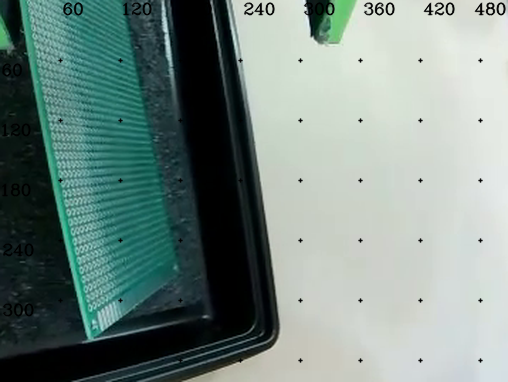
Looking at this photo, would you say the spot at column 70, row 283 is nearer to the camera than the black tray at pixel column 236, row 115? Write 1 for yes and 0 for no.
1

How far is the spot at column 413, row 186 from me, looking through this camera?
About 35.9 centimetres

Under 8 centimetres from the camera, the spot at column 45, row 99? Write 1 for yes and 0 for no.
0

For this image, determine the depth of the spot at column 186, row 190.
About 20.9 centimetres

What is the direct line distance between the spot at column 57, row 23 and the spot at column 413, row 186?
About 28.0 centimetres

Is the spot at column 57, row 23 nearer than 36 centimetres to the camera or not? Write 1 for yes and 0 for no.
1

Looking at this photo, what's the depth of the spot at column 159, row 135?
About 20.4 centimetres

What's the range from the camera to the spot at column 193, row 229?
About 20.9 centimetres

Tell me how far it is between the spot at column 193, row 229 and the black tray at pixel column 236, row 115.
About 5.0 centimetres

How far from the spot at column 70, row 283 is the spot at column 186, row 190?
About 6.3 centimetres

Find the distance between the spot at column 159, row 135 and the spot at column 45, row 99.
About 6.8 centimetres

